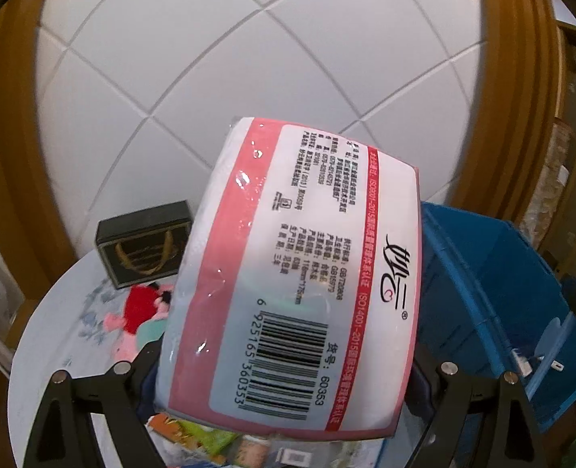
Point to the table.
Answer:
(51, 339)

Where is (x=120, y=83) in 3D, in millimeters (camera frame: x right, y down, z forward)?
(-466, -437, 482)

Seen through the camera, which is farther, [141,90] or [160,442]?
[141,90]

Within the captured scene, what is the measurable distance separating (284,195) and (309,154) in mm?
20

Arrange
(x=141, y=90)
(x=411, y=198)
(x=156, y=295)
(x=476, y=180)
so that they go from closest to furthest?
(x=411, y=198)
(x=156, y=295)
(x=141, y=90)
(x=476, y=180)

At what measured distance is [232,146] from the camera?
92 millimetres

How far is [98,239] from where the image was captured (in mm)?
508

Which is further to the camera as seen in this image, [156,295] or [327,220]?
[156,295]

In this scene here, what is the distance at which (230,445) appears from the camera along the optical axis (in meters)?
0.309

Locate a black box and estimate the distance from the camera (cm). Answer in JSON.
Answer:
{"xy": [144, 250], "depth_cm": 58.5}

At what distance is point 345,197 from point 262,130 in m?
0.043

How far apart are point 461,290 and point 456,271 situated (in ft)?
0.143

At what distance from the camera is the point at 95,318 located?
501 mm

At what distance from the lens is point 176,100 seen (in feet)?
1.827

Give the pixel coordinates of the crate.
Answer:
(498, 290)

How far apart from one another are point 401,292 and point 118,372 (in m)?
0.104

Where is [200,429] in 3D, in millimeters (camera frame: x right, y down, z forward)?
(-142, 315, 291)

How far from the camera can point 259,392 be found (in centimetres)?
6.1

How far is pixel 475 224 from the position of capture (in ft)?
1.902

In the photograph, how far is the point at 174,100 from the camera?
556 millimetres
